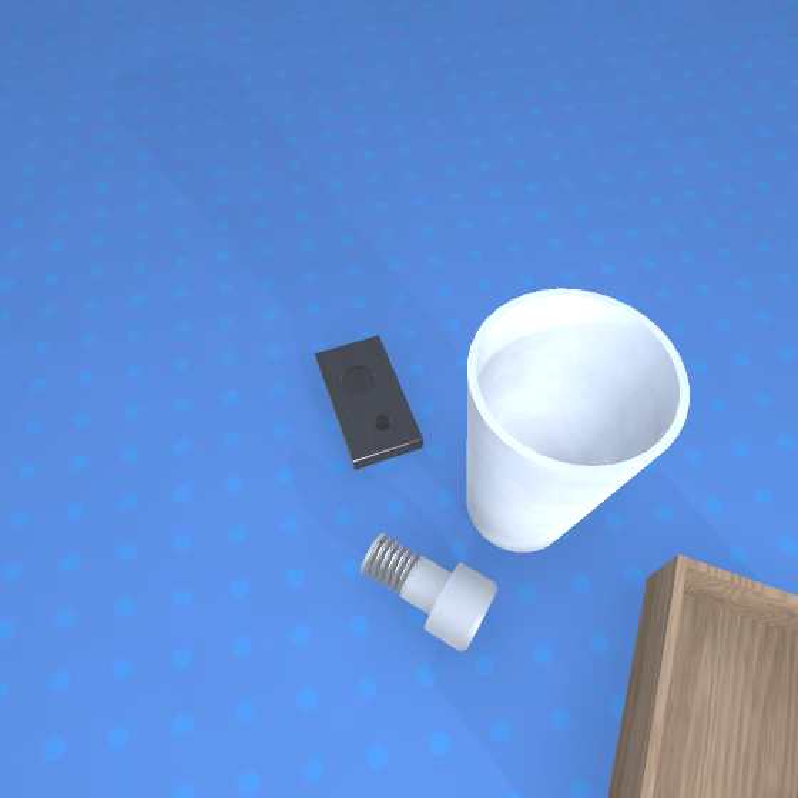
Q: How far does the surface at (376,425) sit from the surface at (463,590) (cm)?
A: ~10 centimetres
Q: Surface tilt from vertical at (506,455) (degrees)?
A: ~5 degrees
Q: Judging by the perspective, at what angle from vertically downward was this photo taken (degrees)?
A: ~30 degrees
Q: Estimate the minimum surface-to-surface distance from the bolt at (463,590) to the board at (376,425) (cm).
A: ~4 centimetres
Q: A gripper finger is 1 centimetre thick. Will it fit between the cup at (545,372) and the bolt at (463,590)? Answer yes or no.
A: yes
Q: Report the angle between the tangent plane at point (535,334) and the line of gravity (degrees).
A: ~6 degrees
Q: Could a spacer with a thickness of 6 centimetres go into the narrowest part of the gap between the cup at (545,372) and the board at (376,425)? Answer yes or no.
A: no
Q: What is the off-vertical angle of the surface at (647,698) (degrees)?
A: ~0 degrees
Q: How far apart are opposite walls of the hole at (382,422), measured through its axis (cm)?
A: ~1 centimetre
